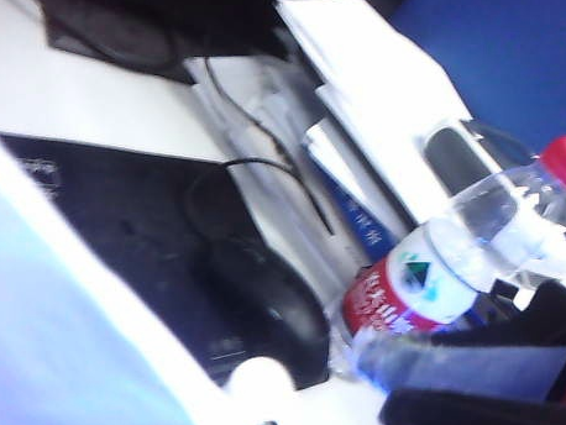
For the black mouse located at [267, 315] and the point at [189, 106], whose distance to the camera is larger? the point at [189, 106]
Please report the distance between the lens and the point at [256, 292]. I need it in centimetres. 37.3 centimetres
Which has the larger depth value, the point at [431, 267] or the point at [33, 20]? the point at [33, 20]
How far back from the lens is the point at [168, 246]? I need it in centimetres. 39.0 centimetres
